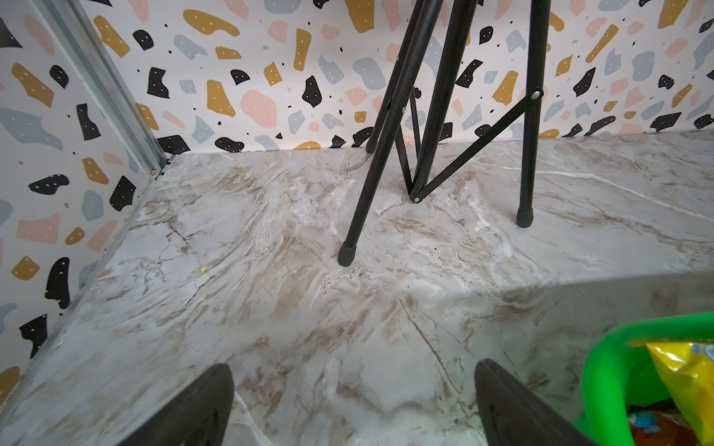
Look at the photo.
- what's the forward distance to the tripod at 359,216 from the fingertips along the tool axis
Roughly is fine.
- 16 centimetres
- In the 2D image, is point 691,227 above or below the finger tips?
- above
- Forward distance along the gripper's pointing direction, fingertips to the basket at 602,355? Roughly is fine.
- 3 centimetres
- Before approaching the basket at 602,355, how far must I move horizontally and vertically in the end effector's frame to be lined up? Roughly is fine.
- right 14 centimetres; down 3 centimetres
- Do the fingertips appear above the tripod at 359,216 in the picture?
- no
